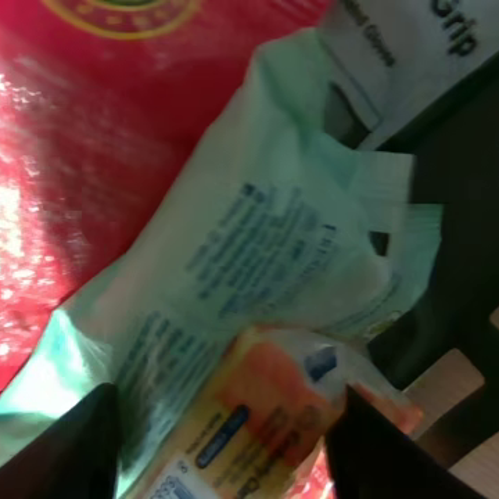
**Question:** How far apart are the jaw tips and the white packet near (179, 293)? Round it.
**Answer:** 1 inch.

